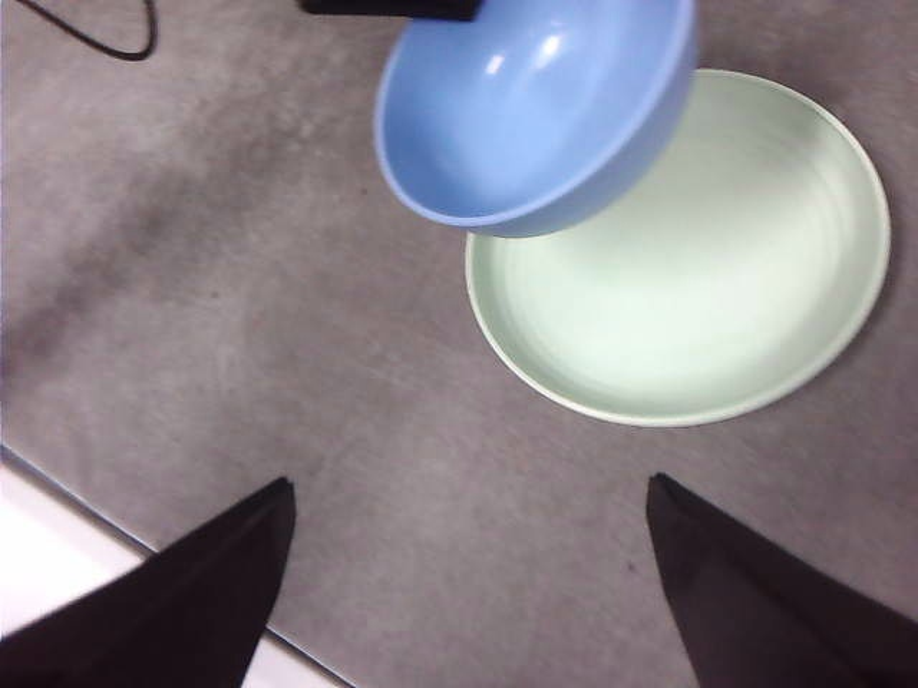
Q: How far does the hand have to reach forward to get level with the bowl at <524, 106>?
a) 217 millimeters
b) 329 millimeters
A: a)
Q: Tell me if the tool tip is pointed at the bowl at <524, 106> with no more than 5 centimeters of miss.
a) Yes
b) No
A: b)
